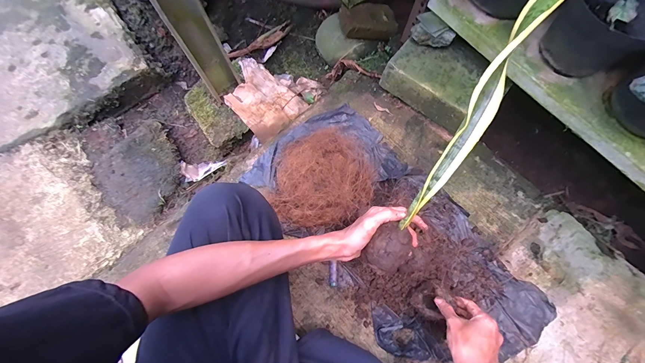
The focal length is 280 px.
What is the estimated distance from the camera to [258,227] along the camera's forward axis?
1.413ft

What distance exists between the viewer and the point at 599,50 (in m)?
0.50

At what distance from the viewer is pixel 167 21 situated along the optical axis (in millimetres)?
501

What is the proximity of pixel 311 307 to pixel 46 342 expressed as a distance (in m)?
0.42

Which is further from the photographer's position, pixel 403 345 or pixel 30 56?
pixel 30 56

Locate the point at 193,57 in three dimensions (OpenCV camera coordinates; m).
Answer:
(-0.277, -0.267, 0.610)

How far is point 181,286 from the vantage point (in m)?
0.34

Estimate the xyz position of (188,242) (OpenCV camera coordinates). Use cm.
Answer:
(-18.3, 8.3, 39.0)

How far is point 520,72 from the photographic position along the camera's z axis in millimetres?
584

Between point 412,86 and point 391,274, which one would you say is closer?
point 391,274

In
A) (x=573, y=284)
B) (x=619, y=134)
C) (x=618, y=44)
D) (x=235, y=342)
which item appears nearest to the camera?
(x=235, y=342)

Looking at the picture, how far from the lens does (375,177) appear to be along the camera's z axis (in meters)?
0.65

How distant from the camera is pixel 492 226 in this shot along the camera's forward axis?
24.92 inches

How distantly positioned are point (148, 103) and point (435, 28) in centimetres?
78.4

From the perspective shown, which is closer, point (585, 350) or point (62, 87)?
point (585, 350)

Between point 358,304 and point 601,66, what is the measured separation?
64.2 centimetres

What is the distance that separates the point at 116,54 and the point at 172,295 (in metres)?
0.78

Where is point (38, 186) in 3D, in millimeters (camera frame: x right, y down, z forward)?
(-676, 12, 676)

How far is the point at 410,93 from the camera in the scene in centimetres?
69.7

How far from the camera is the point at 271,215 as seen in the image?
457mm

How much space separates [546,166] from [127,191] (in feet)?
3.65

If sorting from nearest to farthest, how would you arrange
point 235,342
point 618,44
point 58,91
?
point 235,342 < point 618,44 < point 58,91

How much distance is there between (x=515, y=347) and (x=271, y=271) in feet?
1.70
